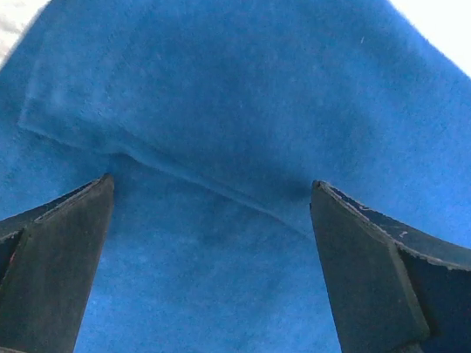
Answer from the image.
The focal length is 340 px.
- how far is the blue fabric located at (222, 71) away from the gripper tips
[inches] Just the number.
= 2.0
